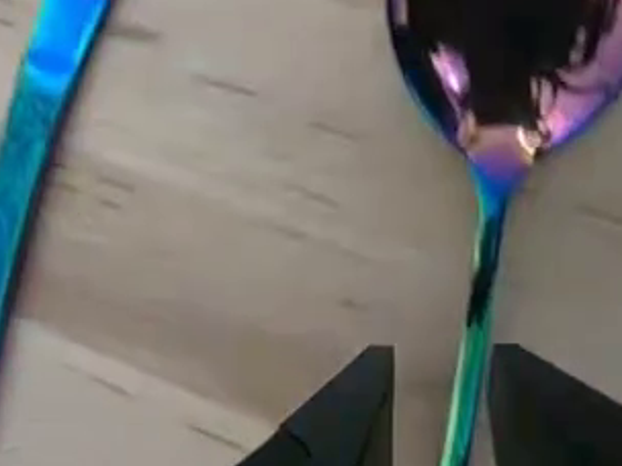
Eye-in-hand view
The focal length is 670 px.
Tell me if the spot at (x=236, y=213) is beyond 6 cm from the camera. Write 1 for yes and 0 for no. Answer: 1
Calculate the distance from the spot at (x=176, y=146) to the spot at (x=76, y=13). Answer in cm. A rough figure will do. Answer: 3 cm
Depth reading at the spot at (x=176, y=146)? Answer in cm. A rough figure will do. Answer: 14 cm
